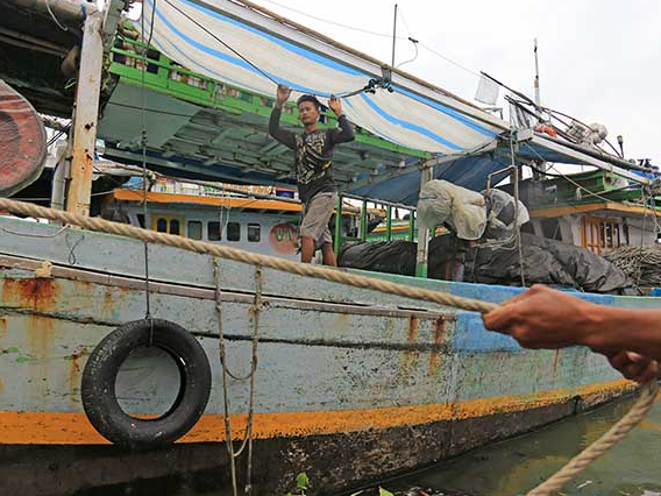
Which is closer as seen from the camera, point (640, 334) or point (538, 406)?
point (640, 334)

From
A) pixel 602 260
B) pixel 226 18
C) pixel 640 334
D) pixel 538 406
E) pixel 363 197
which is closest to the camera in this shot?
pixel 640 334

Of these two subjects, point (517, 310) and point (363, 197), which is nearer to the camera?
point (517, 310)

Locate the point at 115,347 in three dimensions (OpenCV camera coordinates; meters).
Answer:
(-1.29, 0.59, 2.91)

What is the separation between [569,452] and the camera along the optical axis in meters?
5.25

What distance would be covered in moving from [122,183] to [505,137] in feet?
22.4

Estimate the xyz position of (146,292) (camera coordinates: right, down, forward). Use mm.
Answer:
(-1224, 295, 3211)

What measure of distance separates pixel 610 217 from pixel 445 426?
6.96 meters

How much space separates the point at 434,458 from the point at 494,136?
154 inches

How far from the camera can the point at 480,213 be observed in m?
5.43

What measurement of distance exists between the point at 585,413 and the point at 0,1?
8128 mm

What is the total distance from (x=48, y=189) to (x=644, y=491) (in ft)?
30.4

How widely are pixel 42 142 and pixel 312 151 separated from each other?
229 centimetres

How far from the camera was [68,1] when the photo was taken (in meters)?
4.19

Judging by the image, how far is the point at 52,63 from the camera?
5.12 meters

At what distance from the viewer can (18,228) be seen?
289 centimetres

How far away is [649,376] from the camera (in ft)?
4.35

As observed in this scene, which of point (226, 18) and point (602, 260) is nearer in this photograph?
point (226, 18)

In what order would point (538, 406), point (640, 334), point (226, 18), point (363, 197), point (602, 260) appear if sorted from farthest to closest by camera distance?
point (363, 197) → point (602, 260) → point (538, 406) → point (226, 18) → point (640, 334)

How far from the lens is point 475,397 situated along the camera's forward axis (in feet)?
16.0

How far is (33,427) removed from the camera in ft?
9.74

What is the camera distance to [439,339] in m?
4.44

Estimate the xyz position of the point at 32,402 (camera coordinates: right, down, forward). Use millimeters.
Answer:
(-1816, 936, 2961)
